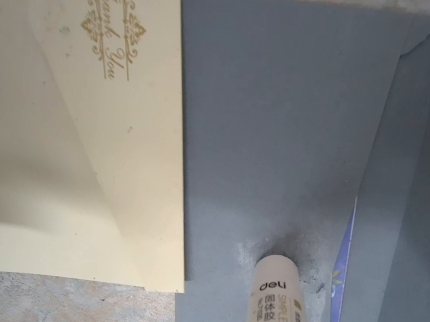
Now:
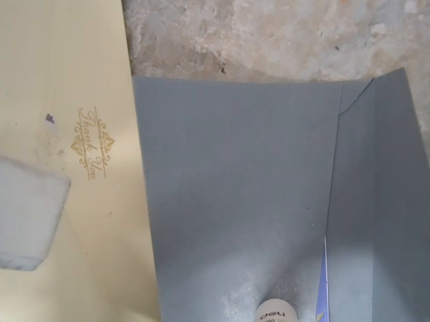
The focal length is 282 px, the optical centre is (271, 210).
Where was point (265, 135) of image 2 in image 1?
[314, 62]
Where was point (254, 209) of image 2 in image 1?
[282, 149]
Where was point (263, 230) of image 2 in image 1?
[286, 174]
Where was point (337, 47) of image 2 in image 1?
out of view
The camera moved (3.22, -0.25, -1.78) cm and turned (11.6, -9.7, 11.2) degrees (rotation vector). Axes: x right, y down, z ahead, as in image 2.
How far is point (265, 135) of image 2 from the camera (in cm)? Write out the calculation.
Same point in image 1: (314, 62)
Lens distortion: small, but non-square pixels can throw off triangulation
Depth by eye ≈ 14.2 cm
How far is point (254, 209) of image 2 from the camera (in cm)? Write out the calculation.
Same point in image 1: (282, 149)
Lens distortion: small
Without the rotation = (282, 149) rotated by (-11.6, 9.7, -11.2) degrees = (323, 201)
Disparity in x = 323 - 254 = 69 px
Pixels from centre = 323 - 271 = 52 px
Depth = (focal length * move right - pixels from centre * move ahead) / disparity = (282 * 3.22 - 52 * (-1.78)) / 69 = (908.04 - (-92.56)) / 69 = 1000.6 / 69 = 14.5 cm
